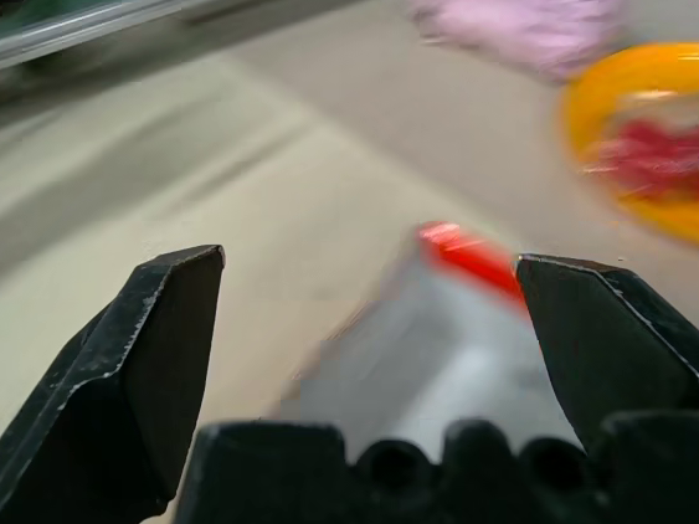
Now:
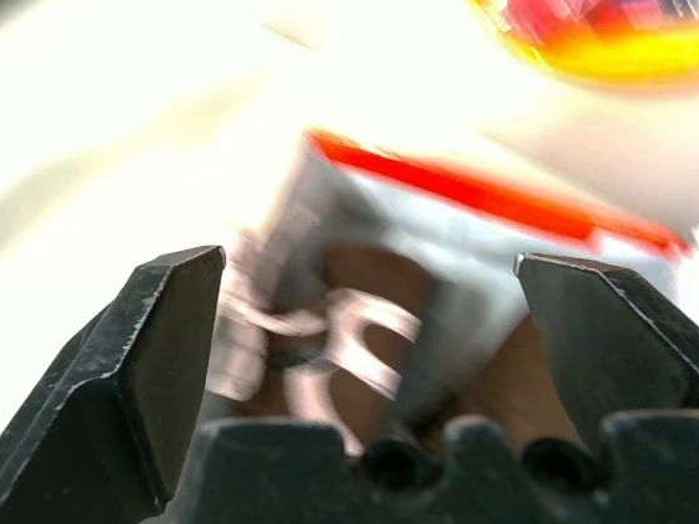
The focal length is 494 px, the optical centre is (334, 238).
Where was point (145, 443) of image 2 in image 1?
on the gripper
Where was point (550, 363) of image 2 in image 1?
on the gripper
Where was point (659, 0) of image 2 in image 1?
out of view
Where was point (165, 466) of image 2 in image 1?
on the gripper
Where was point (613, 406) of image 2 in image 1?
on the gripper
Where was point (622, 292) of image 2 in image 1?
on the gripper
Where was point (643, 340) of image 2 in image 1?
on the gripper
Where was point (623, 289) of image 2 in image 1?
on the gripper
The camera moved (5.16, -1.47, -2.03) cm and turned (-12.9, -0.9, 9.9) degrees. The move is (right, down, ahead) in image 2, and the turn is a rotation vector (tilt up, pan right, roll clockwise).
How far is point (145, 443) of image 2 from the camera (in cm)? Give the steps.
Same point in image 1: it moves with the camera, so can't triangulate
Depth ≈ 6.2 cm
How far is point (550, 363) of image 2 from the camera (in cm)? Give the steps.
Same point in image 1: it moves with the camera, so can't triangulate
Depth ≈ 9.2 cm
